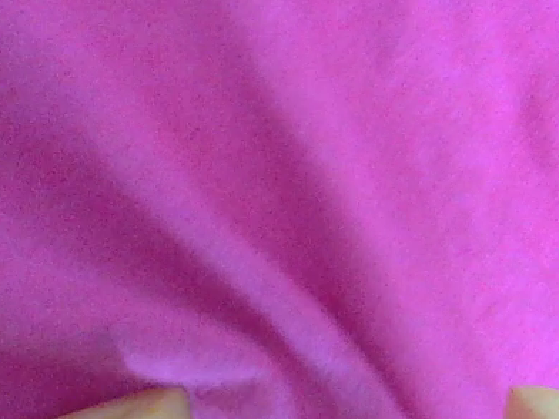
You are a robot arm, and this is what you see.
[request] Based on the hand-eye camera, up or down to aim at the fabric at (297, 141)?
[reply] up
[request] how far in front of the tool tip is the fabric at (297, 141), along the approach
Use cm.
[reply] 2.6 centimeters
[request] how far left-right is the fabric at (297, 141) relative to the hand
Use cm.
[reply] left 0.9 centimeters
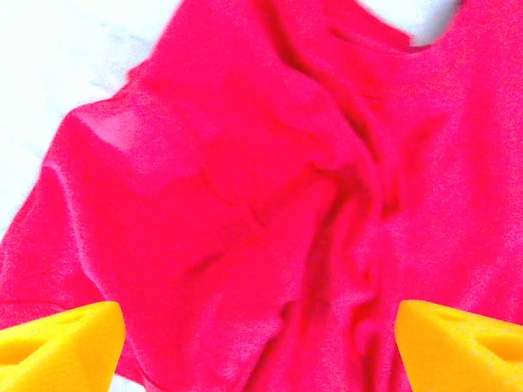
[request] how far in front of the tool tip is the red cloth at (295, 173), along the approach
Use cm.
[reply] 13.0 centimeters
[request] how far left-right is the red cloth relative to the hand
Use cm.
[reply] right 2.5 centimeters
